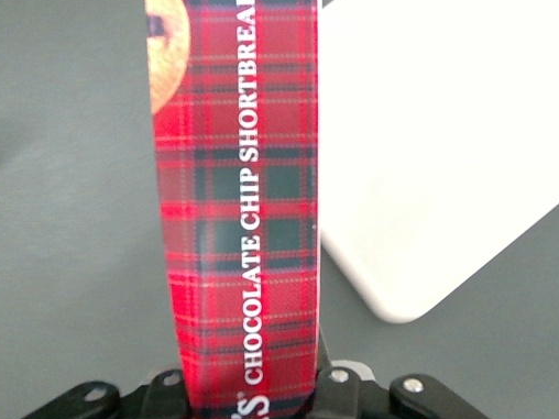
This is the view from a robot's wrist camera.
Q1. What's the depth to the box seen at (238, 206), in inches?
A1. Around 3.8 in.

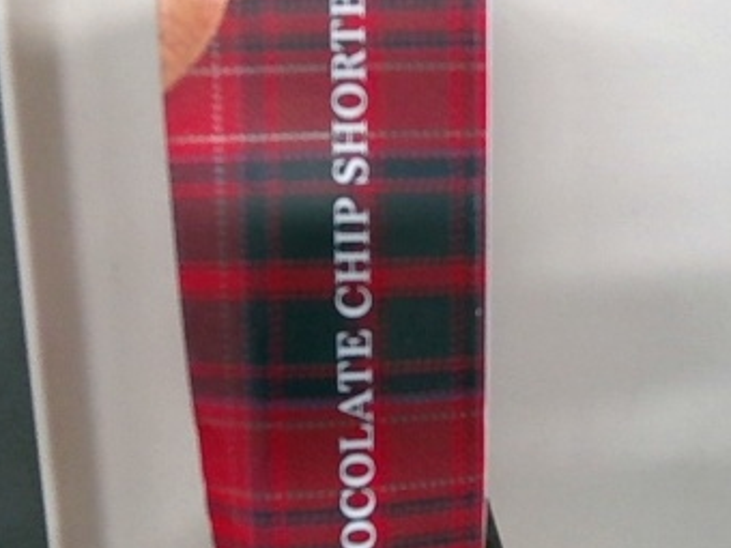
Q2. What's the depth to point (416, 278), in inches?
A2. Around 3.8 in.

